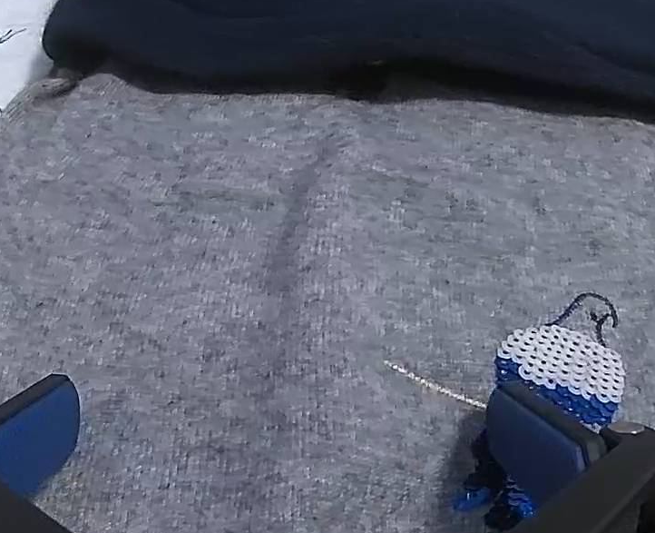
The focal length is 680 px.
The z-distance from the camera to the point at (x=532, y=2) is 10.6 in.
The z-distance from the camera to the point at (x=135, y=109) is 9.1 in.
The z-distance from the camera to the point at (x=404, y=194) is 8.0 in.
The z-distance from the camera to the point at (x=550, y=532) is 2.8 in.
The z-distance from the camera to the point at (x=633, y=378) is 6.5 in.
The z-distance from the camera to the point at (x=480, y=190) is 8.2 in.
